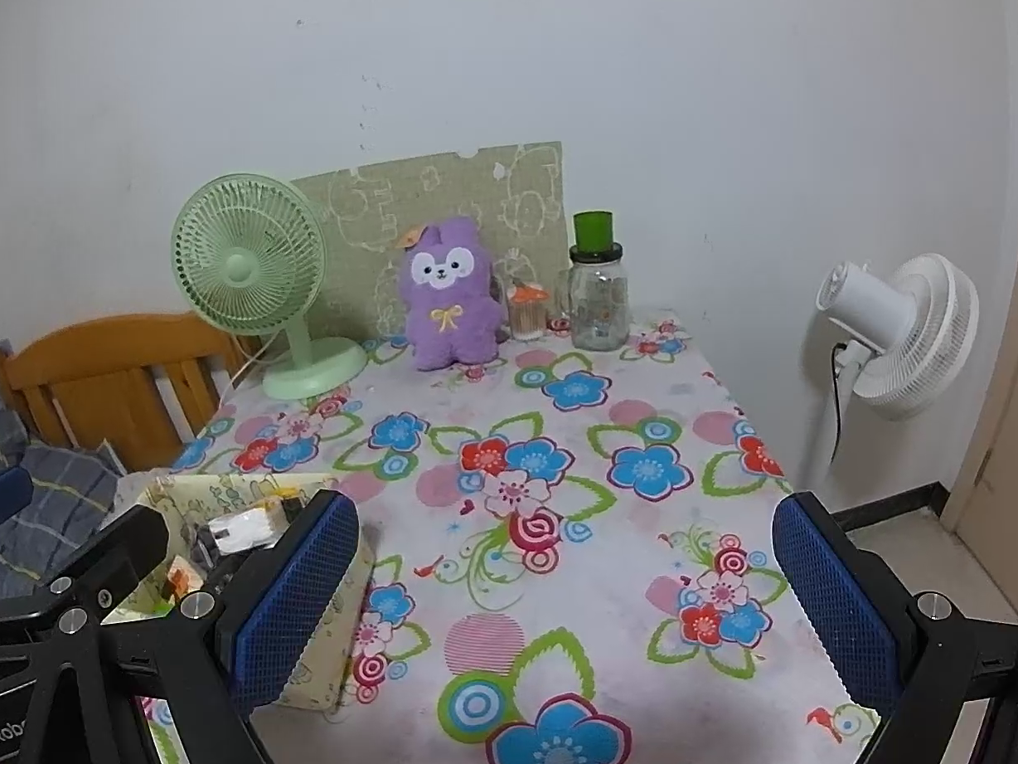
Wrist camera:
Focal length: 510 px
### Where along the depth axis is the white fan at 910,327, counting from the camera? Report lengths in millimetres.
671 mm

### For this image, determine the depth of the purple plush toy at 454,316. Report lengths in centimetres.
68 cm

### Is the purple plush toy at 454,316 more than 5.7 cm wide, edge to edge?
Yep

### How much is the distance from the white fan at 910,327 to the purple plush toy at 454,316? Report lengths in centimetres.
69 cm

